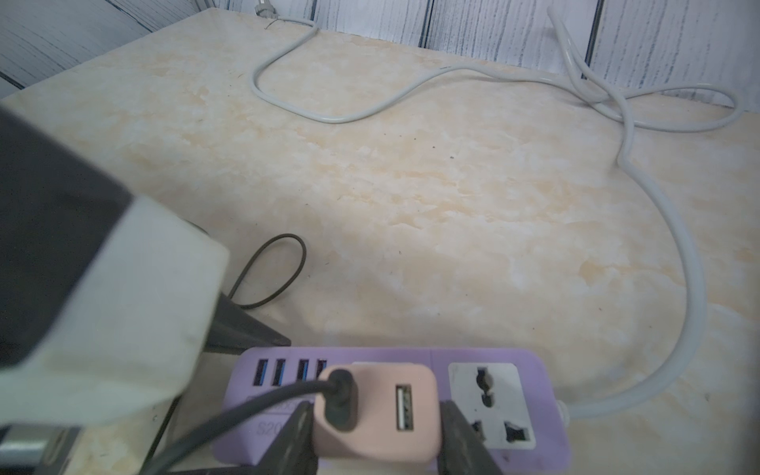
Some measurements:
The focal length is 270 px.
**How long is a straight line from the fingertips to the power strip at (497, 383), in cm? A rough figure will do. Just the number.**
6

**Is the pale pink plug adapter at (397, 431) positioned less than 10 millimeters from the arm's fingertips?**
No

